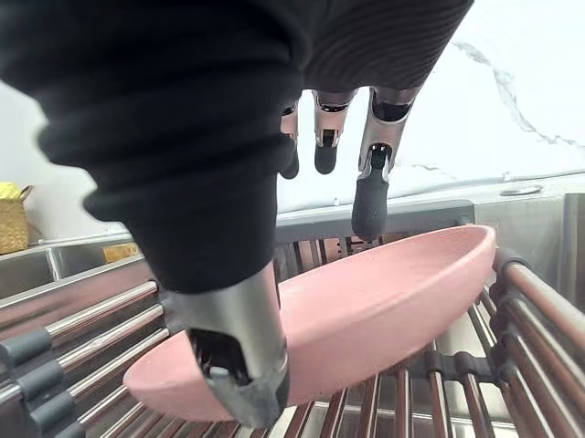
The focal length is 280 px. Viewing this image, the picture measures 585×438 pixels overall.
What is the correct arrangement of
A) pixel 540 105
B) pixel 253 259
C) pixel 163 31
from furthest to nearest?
1. pixel 540 105
2. pixel 253 259
3. pixel 163 31

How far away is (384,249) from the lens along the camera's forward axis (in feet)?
0.792

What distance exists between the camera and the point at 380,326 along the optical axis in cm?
8.1

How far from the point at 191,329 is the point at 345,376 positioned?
5.2 cm

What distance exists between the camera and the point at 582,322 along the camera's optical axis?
0.303ft

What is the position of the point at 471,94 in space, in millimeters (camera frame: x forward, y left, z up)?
(338, -228, 168)

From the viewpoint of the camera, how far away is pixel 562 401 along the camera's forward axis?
9.0 cm

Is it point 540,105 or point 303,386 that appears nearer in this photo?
point 303,386

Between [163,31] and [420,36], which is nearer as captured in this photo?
[163,31]

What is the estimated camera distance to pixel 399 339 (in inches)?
3.24

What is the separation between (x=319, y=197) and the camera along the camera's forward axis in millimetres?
428

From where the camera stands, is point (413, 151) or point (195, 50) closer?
point (195, 50)

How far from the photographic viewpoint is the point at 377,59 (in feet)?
0.228

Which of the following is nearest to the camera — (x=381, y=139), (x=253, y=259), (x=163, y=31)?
(x=163, y=31)

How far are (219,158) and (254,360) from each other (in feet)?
0.164

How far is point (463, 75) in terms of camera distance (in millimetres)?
339

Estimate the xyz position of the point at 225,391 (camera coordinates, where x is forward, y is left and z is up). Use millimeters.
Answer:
(71, 16, -42)

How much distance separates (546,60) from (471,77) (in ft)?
0.253

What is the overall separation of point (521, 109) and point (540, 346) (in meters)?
0.339

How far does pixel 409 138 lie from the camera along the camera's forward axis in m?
0.367

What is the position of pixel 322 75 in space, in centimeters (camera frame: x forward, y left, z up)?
(7.6, -1.0, 4.3)

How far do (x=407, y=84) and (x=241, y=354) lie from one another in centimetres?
8.6

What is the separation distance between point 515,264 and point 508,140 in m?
0.275
